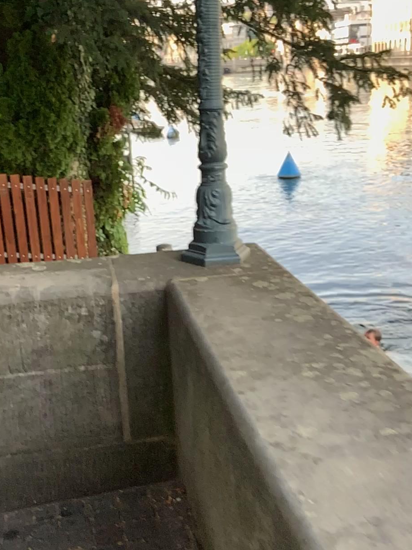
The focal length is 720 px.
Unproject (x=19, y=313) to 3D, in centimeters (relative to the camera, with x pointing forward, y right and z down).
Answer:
(244, -64, 13)

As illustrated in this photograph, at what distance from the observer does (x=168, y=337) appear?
98.1 inches

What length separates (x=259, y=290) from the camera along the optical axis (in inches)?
91.6

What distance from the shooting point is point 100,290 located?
2491 millimetres

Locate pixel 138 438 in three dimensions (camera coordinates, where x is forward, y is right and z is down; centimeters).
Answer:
(265, -25, 60)

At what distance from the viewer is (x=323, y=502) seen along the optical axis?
1.22m

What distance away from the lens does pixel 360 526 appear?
1.16 m

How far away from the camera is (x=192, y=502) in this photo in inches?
91.7

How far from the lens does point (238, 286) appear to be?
2.37 meters

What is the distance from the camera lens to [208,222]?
105 inches

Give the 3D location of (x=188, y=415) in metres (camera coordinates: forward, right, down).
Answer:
(2.20, -0.05, 0.43)

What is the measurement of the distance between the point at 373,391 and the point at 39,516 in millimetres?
1472

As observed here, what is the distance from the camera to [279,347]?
6.15ft

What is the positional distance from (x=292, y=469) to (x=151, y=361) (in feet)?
4.25
